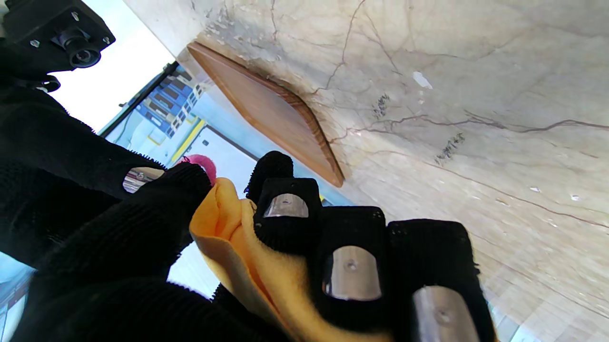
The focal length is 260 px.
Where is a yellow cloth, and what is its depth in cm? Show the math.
Pixel: (260, 273)
Endpoints: (253, 313), (304, 259)
Size in the image = √((304 − 253)² + (313 − 259)²) = 74 px
Physical size ≈ 2.1 cm
Distance from the camera = focal length × physical size ÷ size in the image = 260 × 2.1 ÷ 74 = 7.4 cm
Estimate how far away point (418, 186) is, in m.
0.248
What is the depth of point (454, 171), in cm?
18.5
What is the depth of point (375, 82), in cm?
17.0
